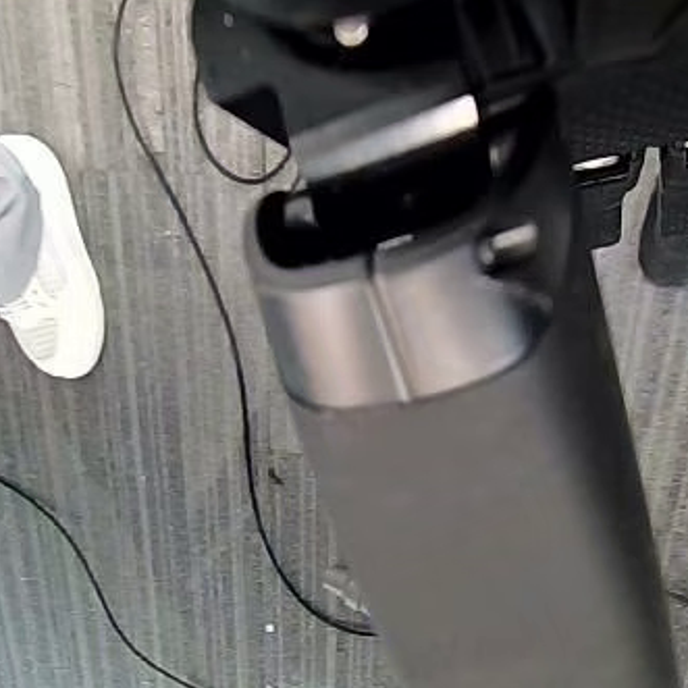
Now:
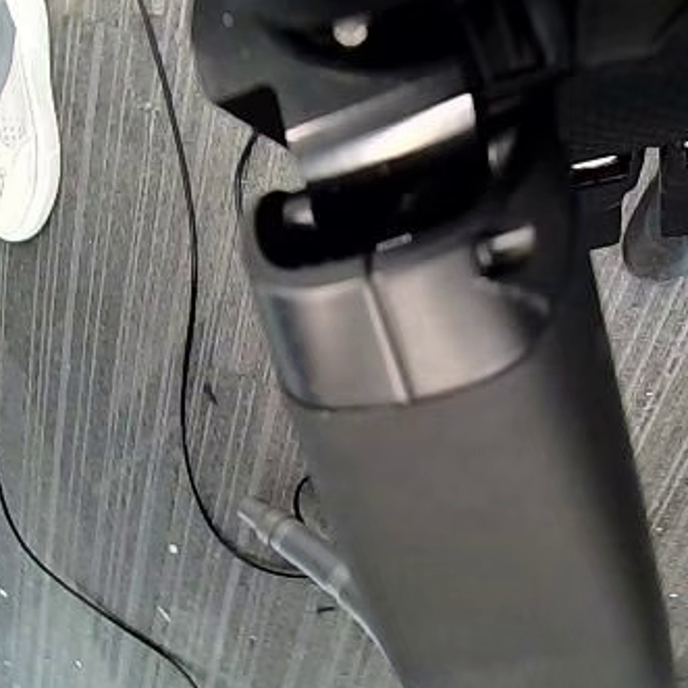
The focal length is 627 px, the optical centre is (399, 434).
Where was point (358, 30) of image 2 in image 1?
on the gripper
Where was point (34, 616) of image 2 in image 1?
out of view
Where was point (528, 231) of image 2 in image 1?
on the gripper
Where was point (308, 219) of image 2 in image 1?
on the gripper
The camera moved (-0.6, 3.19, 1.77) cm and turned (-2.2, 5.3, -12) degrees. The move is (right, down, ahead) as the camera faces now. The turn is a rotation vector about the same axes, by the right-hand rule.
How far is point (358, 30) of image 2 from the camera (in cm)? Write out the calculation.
Match in image 1: it moves with the camera, so can't triangulate
Estimated depth ≈ 4.5 cm
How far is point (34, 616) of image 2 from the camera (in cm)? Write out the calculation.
Match in image 1: out of view, so can't triangulate
Estimated depth ≈ 101.2 cm
